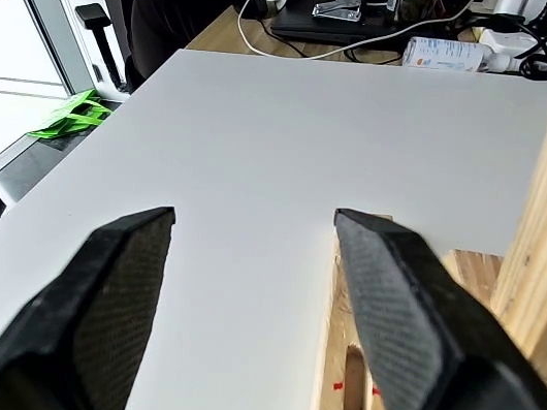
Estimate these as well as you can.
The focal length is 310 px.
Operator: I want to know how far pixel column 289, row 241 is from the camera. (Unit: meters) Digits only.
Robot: 0.246
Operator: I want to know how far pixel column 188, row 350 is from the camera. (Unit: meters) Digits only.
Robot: 0.188
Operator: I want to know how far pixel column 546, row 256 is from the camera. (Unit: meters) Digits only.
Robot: 0.122
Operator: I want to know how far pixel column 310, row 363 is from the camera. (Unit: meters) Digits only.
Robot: 0.184
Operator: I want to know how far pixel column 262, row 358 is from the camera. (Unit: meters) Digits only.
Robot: 0.185
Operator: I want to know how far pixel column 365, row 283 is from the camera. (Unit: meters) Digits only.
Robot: 0.077
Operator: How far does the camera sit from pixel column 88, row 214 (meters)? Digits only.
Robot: 0.268
